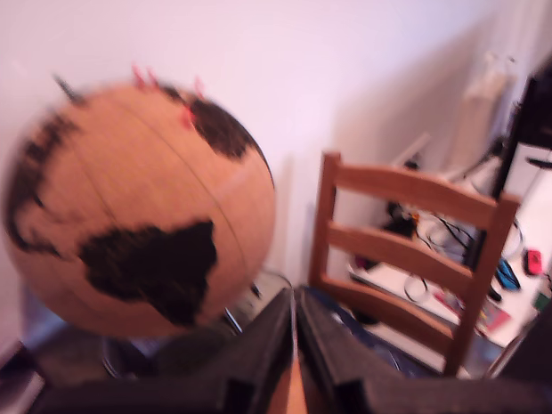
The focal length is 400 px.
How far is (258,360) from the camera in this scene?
86 mm

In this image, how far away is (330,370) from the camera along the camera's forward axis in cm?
8.2

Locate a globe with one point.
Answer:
(134, 213)

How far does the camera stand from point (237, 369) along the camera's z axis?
3.26 inches

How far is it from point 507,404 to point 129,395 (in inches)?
1.98

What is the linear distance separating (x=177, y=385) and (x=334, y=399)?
3.1 cm

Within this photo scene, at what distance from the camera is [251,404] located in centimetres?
7.1

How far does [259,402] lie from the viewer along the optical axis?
78 millimetres

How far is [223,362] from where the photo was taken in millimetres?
86

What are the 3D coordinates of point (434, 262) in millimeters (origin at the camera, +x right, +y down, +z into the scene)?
(276, 96, 703)

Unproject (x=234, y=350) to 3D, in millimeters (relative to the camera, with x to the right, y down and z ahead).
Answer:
(-9, 32, 91)

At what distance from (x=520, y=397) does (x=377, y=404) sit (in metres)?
0.019

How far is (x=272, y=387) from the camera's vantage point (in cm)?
9.2

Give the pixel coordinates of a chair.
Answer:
[408, 252]

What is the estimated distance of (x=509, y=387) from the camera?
0.177ft
